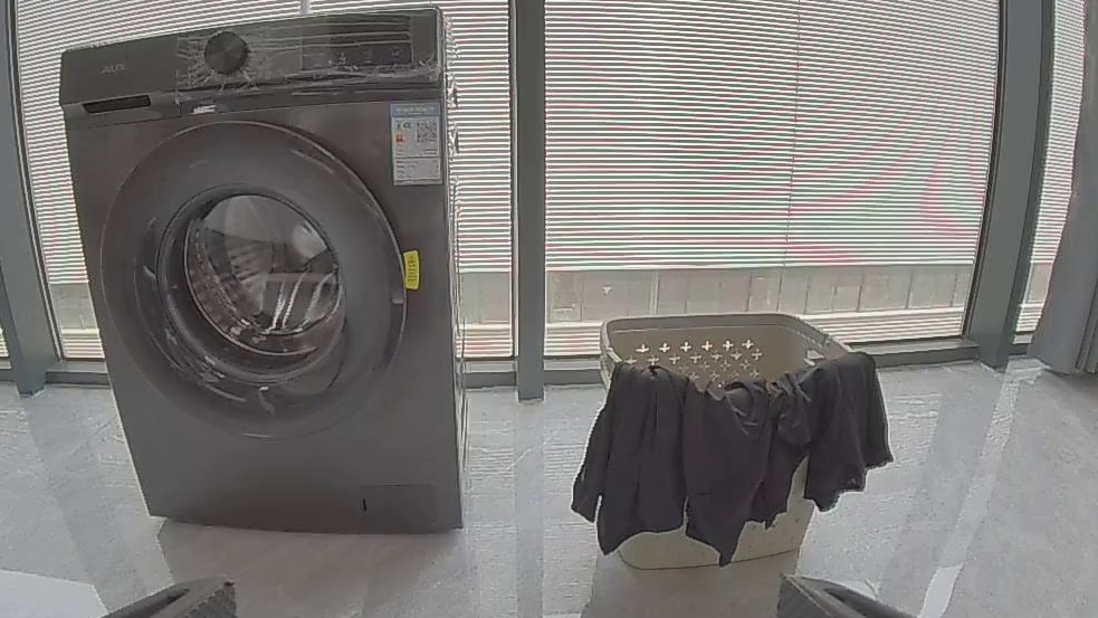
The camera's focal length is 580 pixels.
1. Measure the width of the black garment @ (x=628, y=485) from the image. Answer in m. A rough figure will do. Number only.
0.13
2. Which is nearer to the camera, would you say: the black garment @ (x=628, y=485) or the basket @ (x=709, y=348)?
black garment
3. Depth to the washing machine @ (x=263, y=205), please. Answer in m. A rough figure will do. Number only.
0.82
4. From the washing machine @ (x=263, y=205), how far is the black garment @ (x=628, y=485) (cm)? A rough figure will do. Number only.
65
